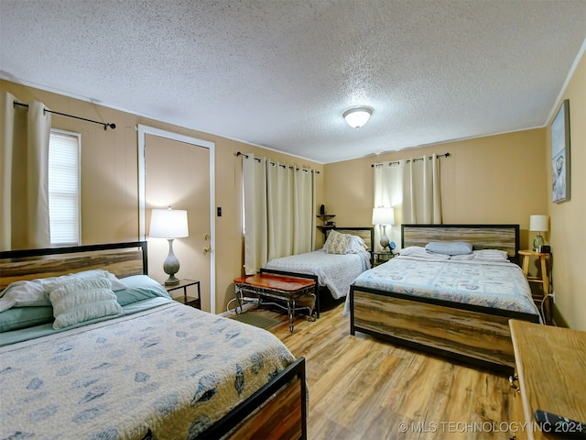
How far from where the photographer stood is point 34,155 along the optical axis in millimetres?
2064

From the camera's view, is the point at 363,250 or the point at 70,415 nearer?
the point at 70,415

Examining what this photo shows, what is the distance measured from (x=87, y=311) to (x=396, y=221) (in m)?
4.33

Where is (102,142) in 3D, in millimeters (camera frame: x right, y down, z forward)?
(-1854, -751, 2525)

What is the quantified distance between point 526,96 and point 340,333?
306 centimetres

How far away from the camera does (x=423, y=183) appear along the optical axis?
424cm

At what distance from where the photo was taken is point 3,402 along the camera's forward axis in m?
0.95

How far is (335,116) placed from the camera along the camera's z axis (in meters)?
2.96

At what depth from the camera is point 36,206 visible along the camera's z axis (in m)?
2.07

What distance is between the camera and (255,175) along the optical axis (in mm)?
3992

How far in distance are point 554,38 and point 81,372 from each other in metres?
3.27

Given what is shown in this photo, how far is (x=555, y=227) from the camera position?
286 cm

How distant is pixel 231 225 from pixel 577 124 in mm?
3623

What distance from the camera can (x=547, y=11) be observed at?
4.82 feet

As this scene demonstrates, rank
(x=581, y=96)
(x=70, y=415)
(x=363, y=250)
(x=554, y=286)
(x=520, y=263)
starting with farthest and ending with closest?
(x=363, y=250)
(x=520, y=263)
(x=554, y=286)
(x=581, y=96)
(x=70, y=415)

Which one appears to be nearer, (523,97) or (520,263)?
(523,97)

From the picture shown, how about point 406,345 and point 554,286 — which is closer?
point 406,345

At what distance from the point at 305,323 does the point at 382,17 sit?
10.0ft

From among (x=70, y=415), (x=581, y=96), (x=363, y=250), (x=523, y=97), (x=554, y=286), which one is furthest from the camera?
(x=363, y=250)

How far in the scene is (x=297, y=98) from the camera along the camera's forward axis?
98.0 inches

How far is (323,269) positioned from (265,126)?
79.4 inches

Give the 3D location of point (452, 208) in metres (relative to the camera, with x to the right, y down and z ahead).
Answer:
(2.50, -0.18, 4.06)

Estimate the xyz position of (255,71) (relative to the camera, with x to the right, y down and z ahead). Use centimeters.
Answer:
(-29, -115, 201)
